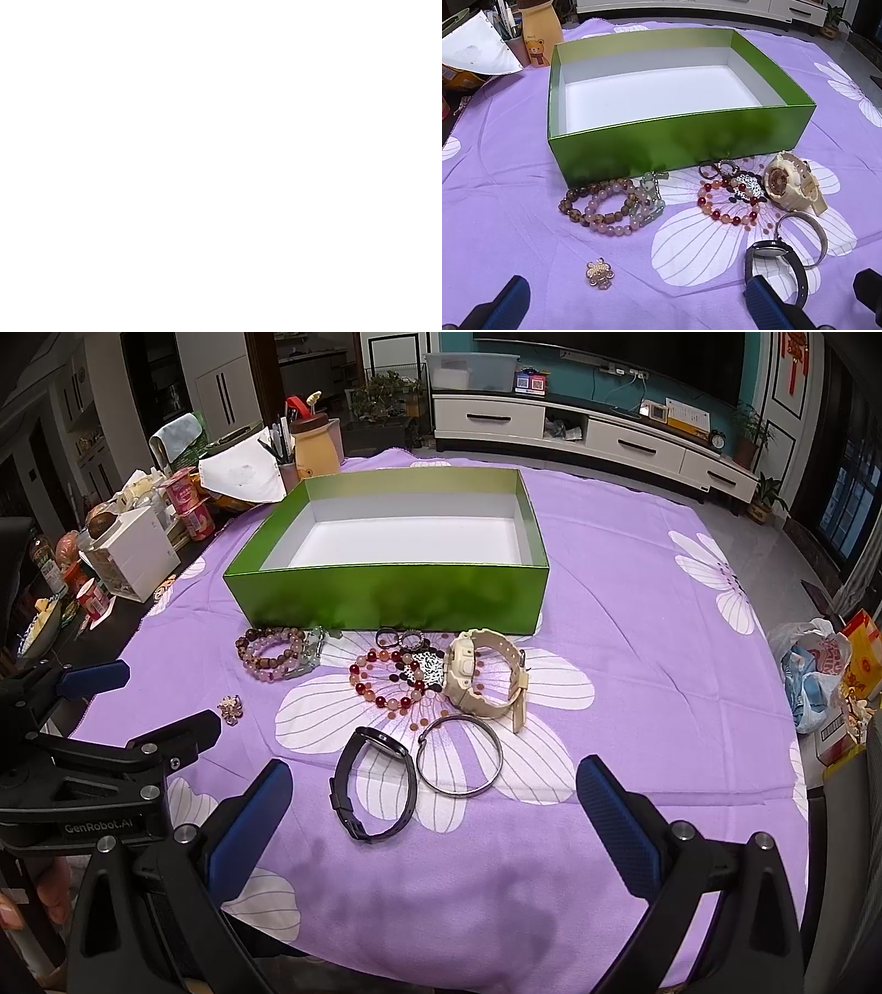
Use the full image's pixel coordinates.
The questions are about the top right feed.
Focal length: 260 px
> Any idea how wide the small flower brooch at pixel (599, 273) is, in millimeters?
approximately 22 mm
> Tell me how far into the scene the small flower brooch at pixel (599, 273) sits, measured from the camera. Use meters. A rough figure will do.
approximately 0.20 m
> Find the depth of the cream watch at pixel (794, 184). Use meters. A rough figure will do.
approximately 0.21 m
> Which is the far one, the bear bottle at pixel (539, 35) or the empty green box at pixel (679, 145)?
the bear bottle
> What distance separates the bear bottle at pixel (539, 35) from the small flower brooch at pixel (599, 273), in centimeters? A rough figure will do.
approximately 39 cm
